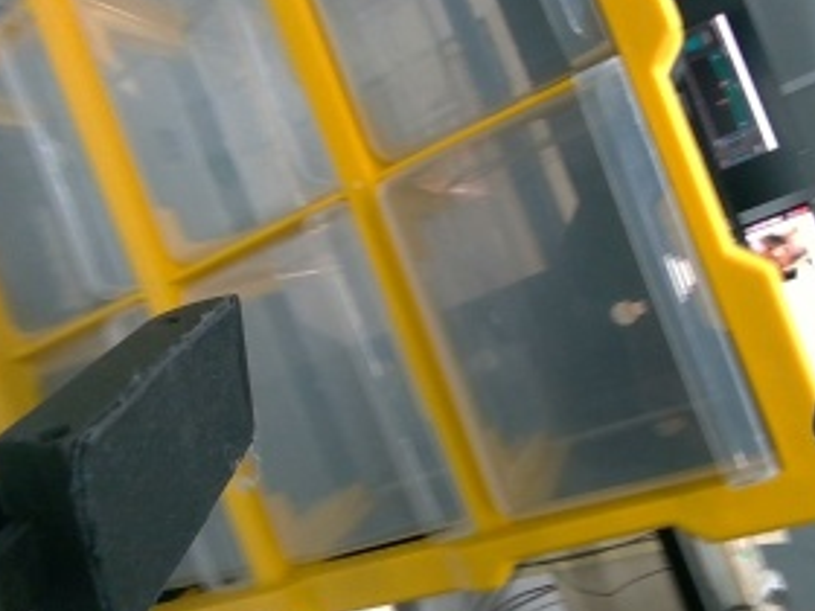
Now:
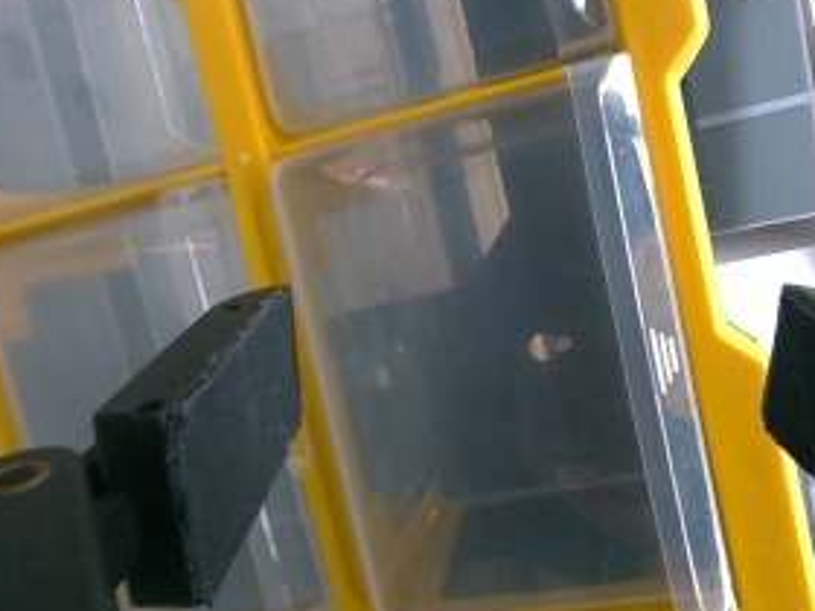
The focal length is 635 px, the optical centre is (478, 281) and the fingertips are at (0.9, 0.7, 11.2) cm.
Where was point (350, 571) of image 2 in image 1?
[483, 497]
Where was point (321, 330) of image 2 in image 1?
[440, 321]
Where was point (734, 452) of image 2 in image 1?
[754, 342]
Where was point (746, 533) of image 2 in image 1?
[775, 405]
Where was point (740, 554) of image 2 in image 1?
[774, 421]
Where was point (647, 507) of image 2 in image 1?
[689, 401]
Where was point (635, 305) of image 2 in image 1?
[651, 240]
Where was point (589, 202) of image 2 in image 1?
[607, 177]
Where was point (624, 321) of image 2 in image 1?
[644, 256]
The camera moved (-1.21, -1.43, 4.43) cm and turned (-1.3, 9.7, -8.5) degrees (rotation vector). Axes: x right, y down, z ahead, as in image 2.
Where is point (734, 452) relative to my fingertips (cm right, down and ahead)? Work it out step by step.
Match in image 1: (754, 342)
Lens distortion: small
Corrected for the turn = (754, 342) rotated by (1.3, -9.7, 8.5) degrees = (624, 355)
Parallax in x = 624 - 734 = -110 px
Pixels from centre = 624 - 478 = 146 px
Depth = (focal length × move right - pixels from centre × move ahead) / parallax = (635 × (-1.21) - 146 × 4.43) / (-110) = (-768.35 - 646.78) / (-110) = -1415.13 / (-110) = 12.9 cm
Right of the camera = (x - centre x) × depth / focal length = (734 - 478) × 12.9 / 635 = 5.2 cm
Down from the camera = (y - centre y) × depth / focal length = (452 - 281) × 12.9 / 635 = 3.5 cm
Offset = (right, down, depth) - fingertips = (5.2, 3.5, 12.9) - (0.9, 0.7, 11.2) = (4.3, 2.8, 1.7) cm
Would the fingertips close on that exact spot? no
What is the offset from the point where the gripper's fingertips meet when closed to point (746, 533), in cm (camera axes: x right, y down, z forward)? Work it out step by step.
Match in image 1: (775, 405)
Lens distortion: small
Corrected for the turn = (775, 405) rotated by (1.3, -9.7, 8.5) degrees = (633, 416)
Parallax in y = 416 - 533 = -117 px
Pixels from centre = 416 - 281 = 135 px
Depth = (focal length × move down - pixels from centre × move ahead) / parallax = (635 × (-1.43) - 135 × 4.43) / (-117) = (-908.05 - 598.05) / (-117) = -1506.1 / (-117) = 12.9 cm
Right of the camera = (x - centre x) × depth / focal length = (746 - 478) × 12.9 / 635 = 5.4 cm
Down from the camera = (y - centre y) × depth / focal length = (533 - 281) × 12.9 / 635 = 5.1 cm
Offset = (right, down, depth) - fingertips = (5.4, 5.1, 12.9) - (0.9, 0.7, 11.2) = (4.5, 4.4, 1.7) cm
Would the fingertips close on that exact spot? no
